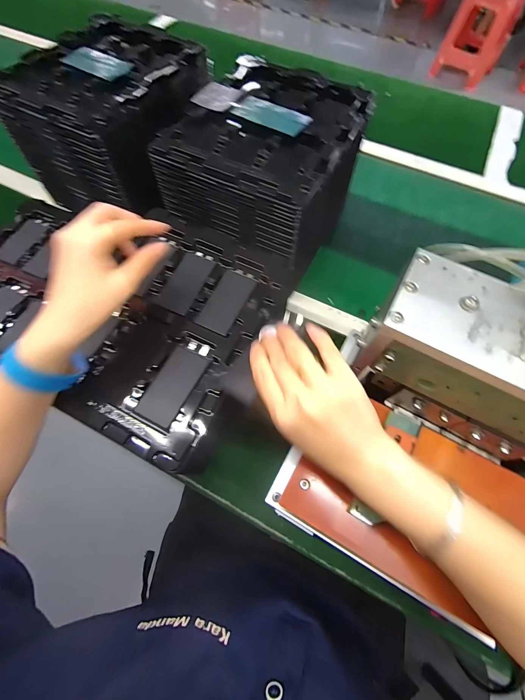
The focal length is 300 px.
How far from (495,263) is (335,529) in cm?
27.0

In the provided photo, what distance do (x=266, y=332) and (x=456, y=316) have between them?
0.149 m

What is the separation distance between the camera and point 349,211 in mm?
605

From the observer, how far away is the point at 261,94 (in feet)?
1.431

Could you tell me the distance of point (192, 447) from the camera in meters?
0.298

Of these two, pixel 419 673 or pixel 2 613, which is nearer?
pixel 2 613

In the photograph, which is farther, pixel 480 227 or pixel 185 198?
pixel 480 227

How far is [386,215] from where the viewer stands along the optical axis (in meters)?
0.593

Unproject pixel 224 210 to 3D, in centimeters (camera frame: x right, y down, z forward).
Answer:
(-5.0, -18.6, 40.1)

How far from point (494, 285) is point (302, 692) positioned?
1.068 feet

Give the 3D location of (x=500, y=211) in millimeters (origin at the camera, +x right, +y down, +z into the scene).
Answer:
(462, -268, 582)

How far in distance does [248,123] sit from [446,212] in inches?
16.67

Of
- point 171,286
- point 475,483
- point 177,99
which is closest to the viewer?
point 475,483

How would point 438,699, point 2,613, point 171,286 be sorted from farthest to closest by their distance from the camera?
point 438,699, point 171,286, point 2,613

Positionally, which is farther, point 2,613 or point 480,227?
point 480,227

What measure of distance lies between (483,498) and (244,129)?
0.506 meters

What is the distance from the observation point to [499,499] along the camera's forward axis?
0.286m

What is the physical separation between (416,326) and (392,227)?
1.495ft

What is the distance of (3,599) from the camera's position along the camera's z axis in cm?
22.6

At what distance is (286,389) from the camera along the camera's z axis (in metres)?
0.227

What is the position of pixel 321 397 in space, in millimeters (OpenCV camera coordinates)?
(42, 34, 215)

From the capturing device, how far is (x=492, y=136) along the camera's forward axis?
0.680 meters

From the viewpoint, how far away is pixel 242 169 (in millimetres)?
359
